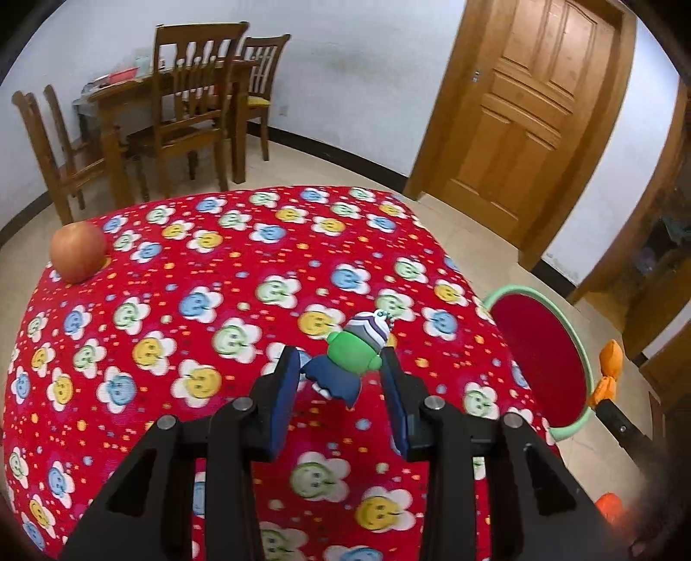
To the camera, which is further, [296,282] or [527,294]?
[527,294]

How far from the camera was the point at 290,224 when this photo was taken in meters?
0.307

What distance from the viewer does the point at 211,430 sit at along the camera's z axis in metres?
0.061

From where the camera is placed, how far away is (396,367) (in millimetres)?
102

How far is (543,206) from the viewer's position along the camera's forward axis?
1293 mm

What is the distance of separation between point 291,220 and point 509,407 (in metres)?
0.313

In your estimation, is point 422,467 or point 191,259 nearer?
point 422,467

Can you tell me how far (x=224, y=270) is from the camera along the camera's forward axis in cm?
24.0

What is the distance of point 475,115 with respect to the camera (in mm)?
1241

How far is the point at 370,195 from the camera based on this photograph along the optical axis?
1.288ft

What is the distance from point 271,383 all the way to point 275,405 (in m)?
0.012

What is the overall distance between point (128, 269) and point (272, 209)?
0.193m

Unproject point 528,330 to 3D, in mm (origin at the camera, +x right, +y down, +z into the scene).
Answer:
(331, 81, 385)

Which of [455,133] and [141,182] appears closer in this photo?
[141,182]

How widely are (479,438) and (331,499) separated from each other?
0.119m

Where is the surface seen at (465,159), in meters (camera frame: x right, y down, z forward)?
(0.801, -0.819, 1.459)

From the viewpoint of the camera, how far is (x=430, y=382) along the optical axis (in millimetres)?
199
